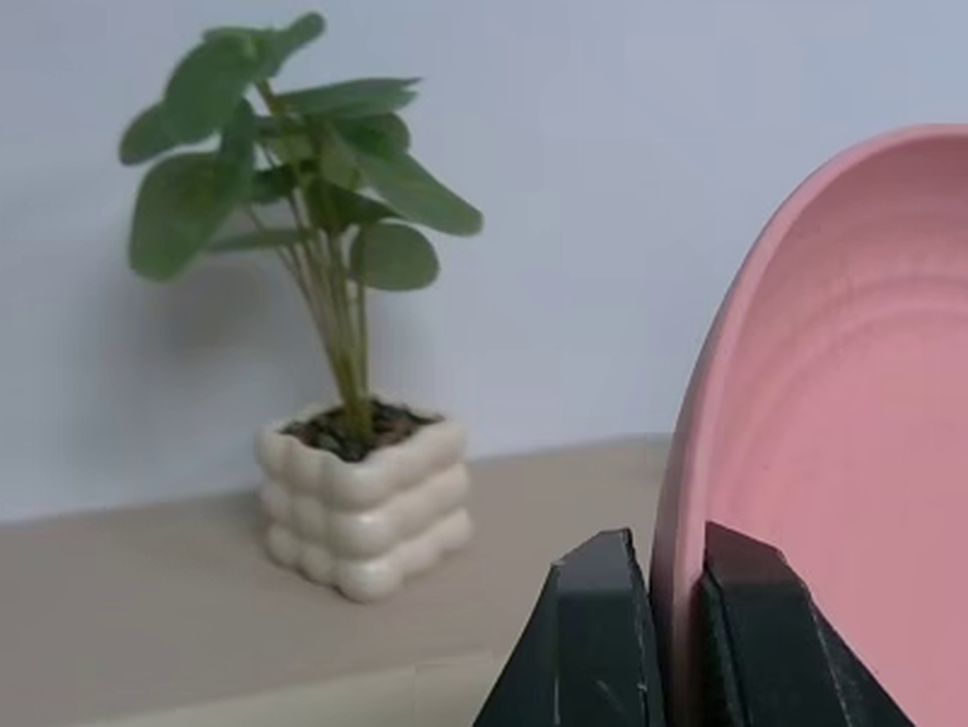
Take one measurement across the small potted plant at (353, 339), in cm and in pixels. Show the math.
Real size ≈ 28.0 cm
Edge pixels: (206, 32), (453, 548)
Apparent size = √((453 - 206)² + (548 - 32)²) = 572 px
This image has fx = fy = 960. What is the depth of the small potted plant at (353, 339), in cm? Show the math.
Depth = focal length × real size / apparent size = 960 × 28.0 / 572 = 47.0 cm
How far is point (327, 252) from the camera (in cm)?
47.4
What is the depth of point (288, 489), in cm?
50.0
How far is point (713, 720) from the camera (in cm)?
7.4
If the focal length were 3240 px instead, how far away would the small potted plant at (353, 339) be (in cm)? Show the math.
Depth = focal length × real size / apparent size = 3240 × 28.0 / 572 = 158.6 cm
